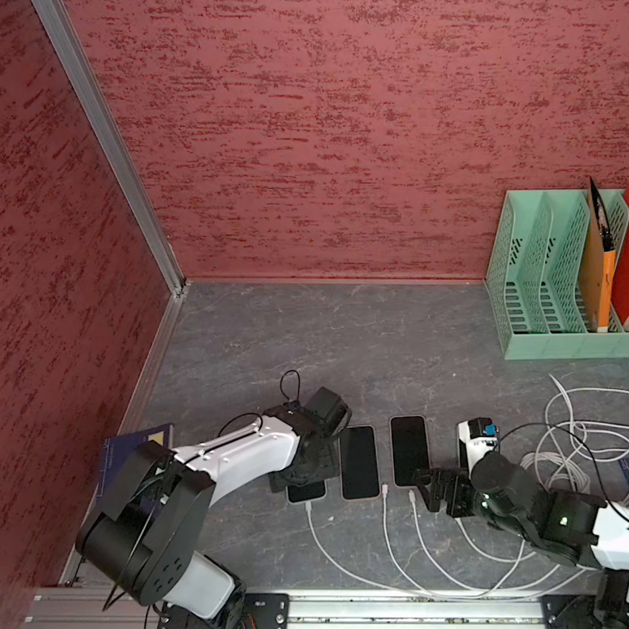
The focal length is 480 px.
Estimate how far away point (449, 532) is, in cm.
84.6
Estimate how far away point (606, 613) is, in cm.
65.6
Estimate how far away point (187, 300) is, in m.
1.202
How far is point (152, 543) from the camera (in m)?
0.440
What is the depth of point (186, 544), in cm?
45.8
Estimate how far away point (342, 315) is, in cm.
116.6
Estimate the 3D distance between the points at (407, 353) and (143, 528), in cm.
73.6
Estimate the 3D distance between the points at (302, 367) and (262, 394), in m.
0.105
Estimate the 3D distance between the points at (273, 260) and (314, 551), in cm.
70.4
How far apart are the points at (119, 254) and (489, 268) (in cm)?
85.3
